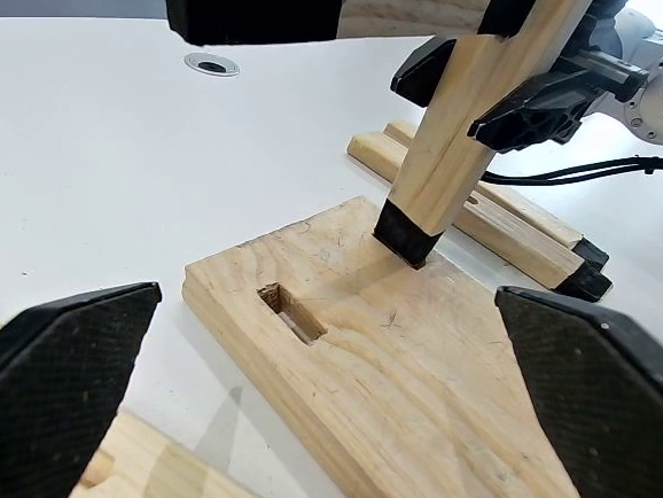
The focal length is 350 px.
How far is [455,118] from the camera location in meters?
0.170

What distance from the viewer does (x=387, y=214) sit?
21.4cm

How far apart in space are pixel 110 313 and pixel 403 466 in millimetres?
110

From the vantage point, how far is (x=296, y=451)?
5.52 inches

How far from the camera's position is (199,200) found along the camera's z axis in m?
0.243

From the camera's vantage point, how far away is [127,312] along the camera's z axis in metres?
0.083

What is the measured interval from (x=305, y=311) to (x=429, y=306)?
0.231 feet

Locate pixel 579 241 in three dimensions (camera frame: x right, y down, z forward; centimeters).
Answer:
(21.0, -0.6, 29.3)

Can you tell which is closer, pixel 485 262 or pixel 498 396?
pixel 498 396

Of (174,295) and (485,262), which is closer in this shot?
(174,295)

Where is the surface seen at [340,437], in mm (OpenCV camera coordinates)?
(3, 71, 125)

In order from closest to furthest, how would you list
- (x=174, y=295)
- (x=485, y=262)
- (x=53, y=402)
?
(x=53, y=402) < (x=174, y=295) < (x=485, y=262)

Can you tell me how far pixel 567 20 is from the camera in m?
0.133

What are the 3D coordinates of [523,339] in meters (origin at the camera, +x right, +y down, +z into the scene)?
(0.046, 0.022, 0.081)

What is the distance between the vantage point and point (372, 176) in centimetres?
32.9

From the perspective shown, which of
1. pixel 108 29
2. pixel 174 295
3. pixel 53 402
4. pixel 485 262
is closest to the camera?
pixel 53 402

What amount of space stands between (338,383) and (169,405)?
0.072m

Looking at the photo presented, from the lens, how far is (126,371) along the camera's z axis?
0.270ft

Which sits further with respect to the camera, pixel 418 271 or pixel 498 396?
pixel 418 271

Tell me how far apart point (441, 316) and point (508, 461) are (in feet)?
0.239

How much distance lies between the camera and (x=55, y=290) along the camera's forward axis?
6.63 inches

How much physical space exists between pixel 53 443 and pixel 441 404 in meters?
0.134

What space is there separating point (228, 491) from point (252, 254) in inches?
4.18
